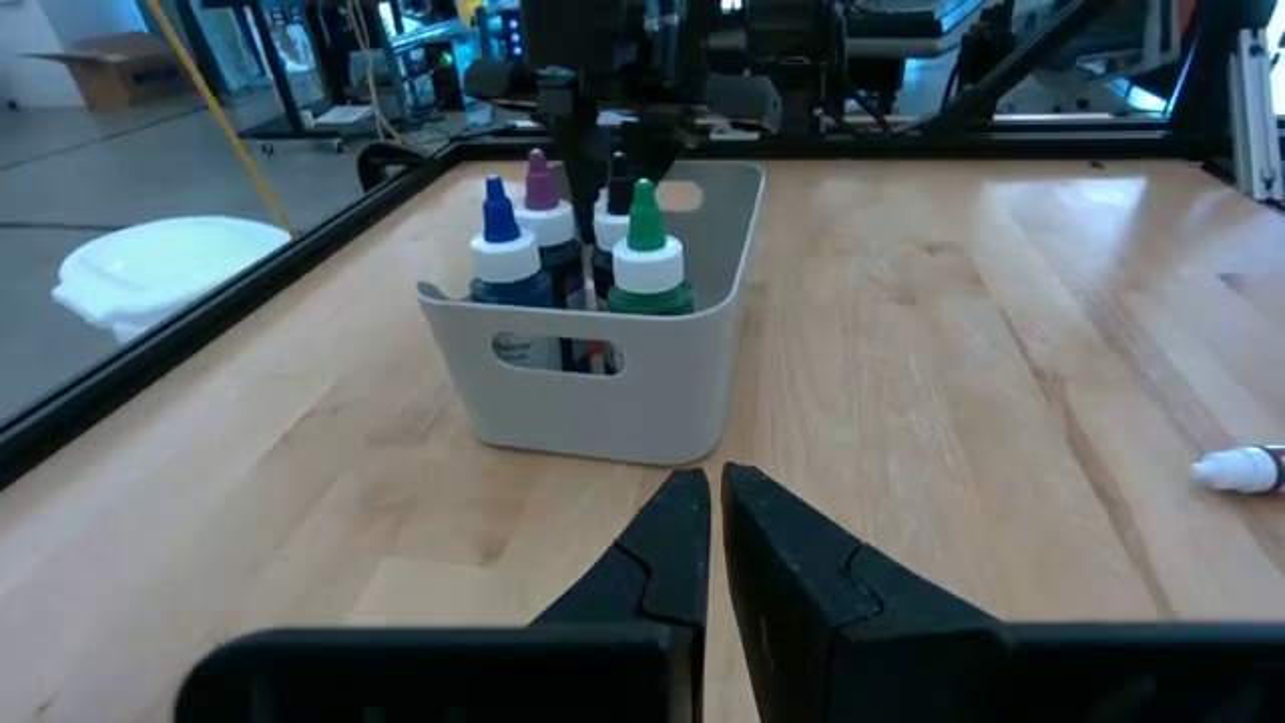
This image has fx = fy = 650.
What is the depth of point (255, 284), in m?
0.459
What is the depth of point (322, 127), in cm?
400.6
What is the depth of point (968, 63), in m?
0.709
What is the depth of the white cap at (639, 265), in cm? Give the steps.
Physical span ≈ 2.7 cm
Edges: (613, 268), (683, 262)
Span in the image = √((683 − 613)² + (268 − 262)²) = 70 px
Distance = focal length × physical span / span in the image = 650 × 2.7 / 70 = 25.1 cm
